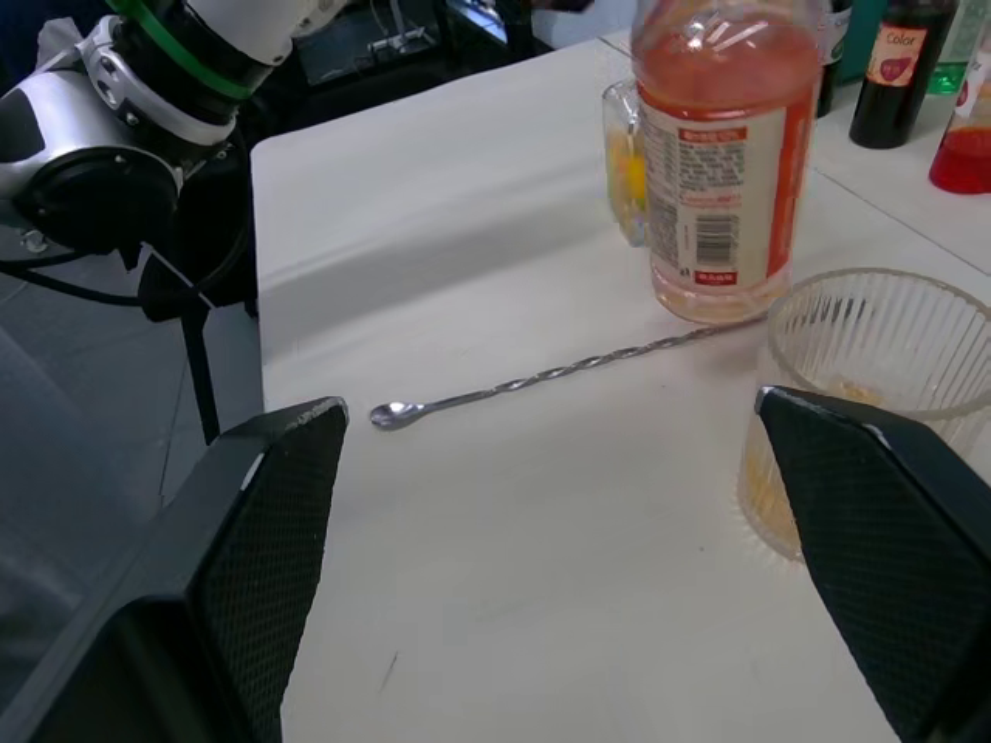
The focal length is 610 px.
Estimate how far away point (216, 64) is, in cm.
26.6
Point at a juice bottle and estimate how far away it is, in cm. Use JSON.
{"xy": [728, 68], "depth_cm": 21.4}
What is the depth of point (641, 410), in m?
0.296
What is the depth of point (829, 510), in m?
0.082
